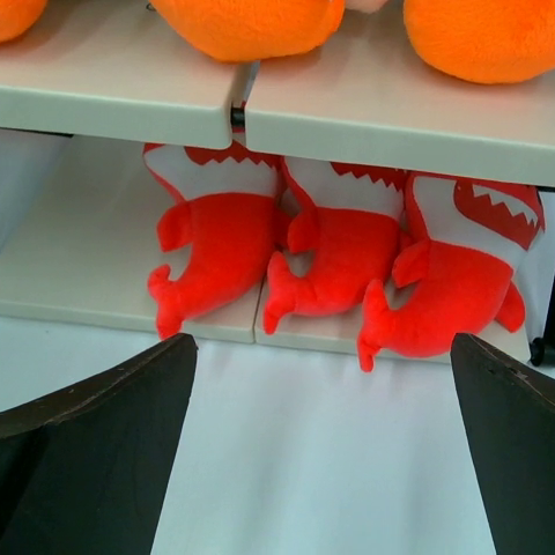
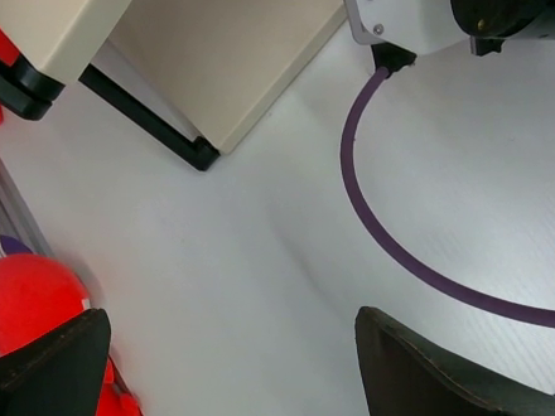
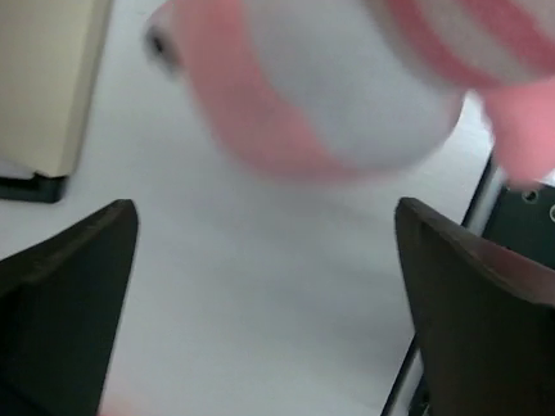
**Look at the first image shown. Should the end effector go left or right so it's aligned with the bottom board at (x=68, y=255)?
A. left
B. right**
A.

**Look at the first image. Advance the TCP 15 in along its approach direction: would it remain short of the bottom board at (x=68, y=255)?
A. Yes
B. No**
B.

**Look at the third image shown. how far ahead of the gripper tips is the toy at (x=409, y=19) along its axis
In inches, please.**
1.0 in

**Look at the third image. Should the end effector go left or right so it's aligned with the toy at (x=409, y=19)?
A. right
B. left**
A.

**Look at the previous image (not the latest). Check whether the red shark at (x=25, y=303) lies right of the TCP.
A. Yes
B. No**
B.

